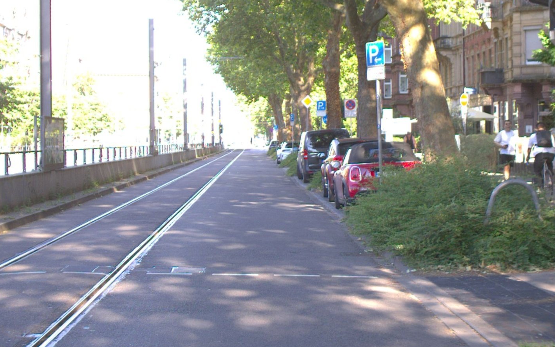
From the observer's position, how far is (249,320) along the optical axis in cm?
1060

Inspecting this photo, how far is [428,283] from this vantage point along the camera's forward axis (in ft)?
45.4

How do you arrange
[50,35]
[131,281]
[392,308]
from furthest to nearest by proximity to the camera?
[50,35] → [131,281] → [392,308]

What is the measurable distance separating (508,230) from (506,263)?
52 cm

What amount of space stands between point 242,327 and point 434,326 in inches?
58.3

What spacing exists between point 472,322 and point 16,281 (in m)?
4.73

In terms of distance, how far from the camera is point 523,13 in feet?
257

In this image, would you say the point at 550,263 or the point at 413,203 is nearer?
the point at 550,263

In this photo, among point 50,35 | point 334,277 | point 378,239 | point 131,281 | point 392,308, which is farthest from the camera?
point 50,35

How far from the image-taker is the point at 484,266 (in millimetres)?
14884

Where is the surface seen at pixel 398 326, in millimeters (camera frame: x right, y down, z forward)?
(931, 1175, 10442)

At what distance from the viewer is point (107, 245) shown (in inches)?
716

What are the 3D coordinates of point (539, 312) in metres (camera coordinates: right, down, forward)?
(2.12, 1.12, 11.02)

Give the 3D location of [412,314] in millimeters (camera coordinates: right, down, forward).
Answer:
(1129, 1172, 11352)

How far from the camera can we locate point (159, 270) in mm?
14785

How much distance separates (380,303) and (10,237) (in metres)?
9.32

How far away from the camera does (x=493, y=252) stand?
1506 centimetres

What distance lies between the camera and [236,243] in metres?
19.3

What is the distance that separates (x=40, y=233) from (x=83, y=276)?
7.50 metres

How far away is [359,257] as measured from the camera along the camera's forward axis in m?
17.3

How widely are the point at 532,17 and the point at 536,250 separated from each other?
61.0 meters

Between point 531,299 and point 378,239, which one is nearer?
point 531,299
